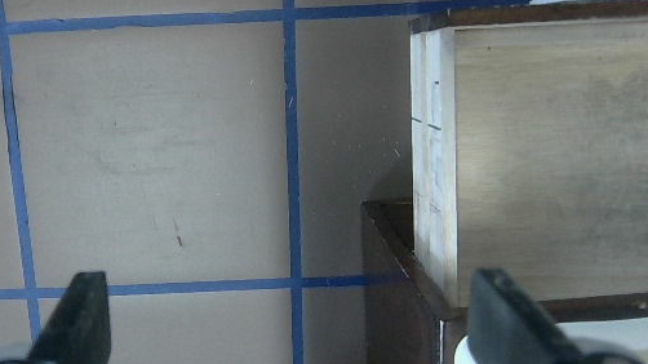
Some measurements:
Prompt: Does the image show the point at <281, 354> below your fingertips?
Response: yes

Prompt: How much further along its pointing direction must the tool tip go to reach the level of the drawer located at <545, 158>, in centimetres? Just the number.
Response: 23.2

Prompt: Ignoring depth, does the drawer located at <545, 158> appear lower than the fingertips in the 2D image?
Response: no

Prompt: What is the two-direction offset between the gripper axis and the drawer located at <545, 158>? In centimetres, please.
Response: right by 17.6, down by 2.7

